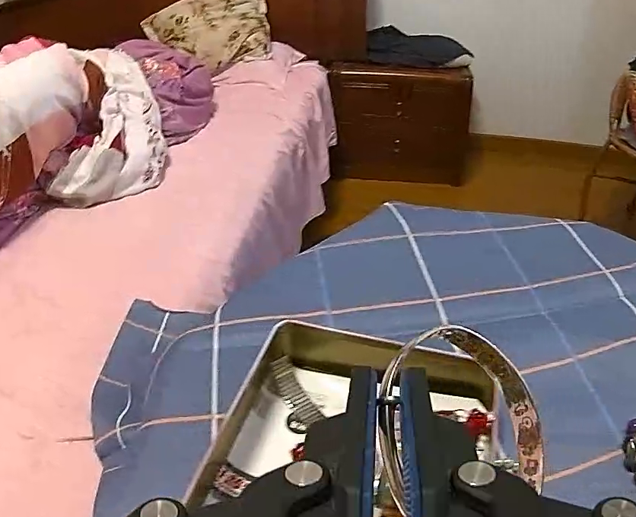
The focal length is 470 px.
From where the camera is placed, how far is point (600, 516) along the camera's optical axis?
0.190ft

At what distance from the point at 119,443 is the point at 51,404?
5.50 inches

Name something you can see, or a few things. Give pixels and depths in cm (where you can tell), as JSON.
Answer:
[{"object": "shallow metal tray", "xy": [257, 383], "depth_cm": 29.2}, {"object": "thin silver wire bangle", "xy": [390, 467]}]

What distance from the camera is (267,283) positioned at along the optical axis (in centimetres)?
40.8

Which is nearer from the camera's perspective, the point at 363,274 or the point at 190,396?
the point at 190,396

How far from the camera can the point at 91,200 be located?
2.801ft

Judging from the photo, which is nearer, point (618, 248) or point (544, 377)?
point (544, 377)

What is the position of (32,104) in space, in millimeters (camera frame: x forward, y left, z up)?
(748, 560, 290)

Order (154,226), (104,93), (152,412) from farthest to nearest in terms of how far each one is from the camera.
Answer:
(104,93), (154,226), (152,412)

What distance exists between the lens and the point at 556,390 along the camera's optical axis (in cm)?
30.4

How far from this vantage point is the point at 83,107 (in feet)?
3.01

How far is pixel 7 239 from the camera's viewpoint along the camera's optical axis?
2.521ft

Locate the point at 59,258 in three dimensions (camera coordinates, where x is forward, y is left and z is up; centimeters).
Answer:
(71.4, 44.3, 0.1)

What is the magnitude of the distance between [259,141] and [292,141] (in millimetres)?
100

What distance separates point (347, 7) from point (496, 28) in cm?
69.5

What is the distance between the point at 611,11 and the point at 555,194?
3.093ft

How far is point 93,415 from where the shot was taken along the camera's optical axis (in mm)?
449

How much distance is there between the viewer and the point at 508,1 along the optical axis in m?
1.69
